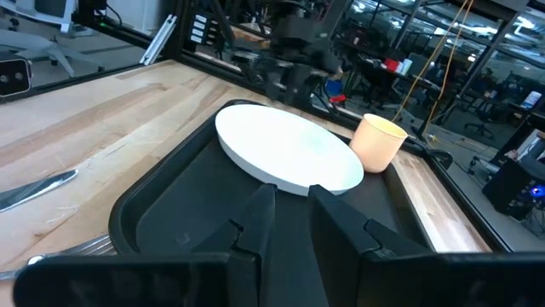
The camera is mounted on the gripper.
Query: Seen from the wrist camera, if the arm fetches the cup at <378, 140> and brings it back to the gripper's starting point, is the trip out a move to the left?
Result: No
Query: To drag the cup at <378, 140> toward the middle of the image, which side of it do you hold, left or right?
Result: Left
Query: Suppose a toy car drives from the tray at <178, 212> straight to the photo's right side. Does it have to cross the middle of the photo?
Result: Yes
